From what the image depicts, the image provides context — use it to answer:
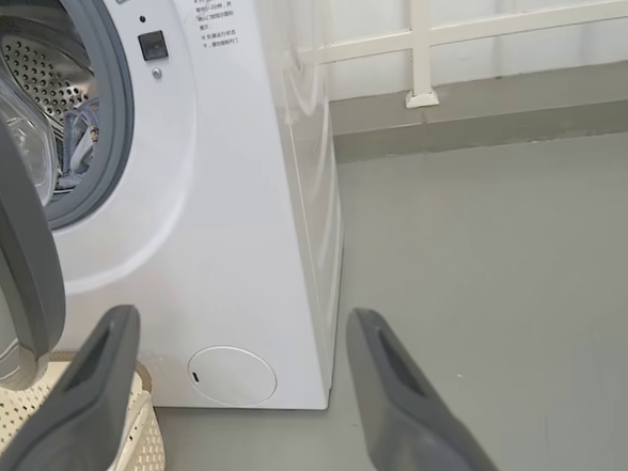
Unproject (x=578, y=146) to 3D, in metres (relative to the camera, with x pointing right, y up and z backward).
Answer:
(0.529, 0.180, -1.162)

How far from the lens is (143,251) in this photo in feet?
1.695

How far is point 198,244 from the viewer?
495mm

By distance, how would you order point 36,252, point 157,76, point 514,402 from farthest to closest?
point 514,402 → point 157,76 → point 36,252

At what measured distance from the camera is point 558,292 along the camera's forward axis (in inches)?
30.54

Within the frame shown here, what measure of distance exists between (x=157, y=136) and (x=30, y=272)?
217mm

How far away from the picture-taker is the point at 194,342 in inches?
22.35

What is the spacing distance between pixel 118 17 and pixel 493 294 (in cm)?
61.6

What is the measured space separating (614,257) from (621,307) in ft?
0.368

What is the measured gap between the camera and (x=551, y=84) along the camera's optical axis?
1232mm

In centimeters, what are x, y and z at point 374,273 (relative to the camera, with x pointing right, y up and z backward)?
(9.2, -6.1, -86.0)

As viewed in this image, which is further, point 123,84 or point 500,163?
point 500,163

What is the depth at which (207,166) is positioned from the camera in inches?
17.66

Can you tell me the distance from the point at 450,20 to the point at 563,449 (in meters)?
0.875

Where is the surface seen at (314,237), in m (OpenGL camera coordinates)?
(-0.001, -0.002, -0.577)

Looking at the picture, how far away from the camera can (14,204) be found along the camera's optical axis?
0.820ft

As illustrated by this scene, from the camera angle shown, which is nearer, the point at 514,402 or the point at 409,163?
the point at 514,402

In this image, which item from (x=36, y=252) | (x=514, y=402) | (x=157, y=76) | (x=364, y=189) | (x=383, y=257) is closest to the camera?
(x=36, y=252)

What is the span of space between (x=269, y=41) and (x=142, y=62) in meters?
0.107

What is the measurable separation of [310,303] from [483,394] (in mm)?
249

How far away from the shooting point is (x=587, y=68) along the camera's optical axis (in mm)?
1247

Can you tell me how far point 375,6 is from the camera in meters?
1.092

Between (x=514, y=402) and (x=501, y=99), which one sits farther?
(x=501, y=99)
